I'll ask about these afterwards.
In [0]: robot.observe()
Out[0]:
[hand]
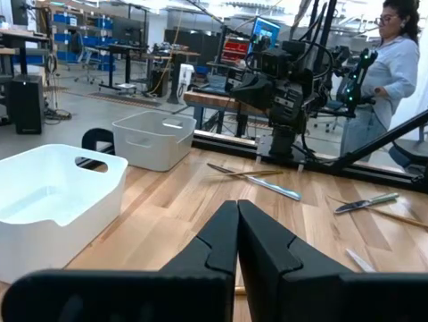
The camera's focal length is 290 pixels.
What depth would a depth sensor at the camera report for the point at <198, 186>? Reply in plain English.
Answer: Close to 56.3 centimetres.
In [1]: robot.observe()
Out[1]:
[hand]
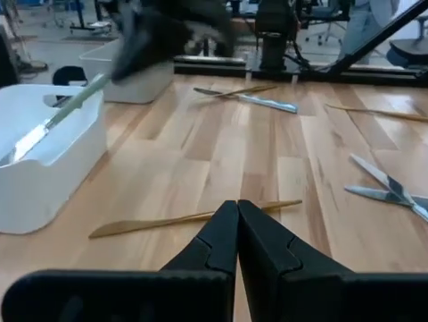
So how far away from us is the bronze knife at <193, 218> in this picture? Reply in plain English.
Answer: I'd say 29.5 centimetres.
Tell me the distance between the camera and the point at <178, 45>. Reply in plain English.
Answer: I'd say 31.3 centimetres.
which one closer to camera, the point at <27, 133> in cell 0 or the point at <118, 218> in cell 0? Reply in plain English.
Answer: I'd say the point at <118, 218> in cell 0.
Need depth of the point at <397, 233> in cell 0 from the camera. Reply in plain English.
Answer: Depth: 49.3 centimetres.
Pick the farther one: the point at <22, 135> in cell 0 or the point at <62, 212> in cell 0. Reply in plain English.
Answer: The point at <22, 135> in cell 0 is further.
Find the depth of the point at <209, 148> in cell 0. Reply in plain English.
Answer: Somewhere near 79.1 centimetres.
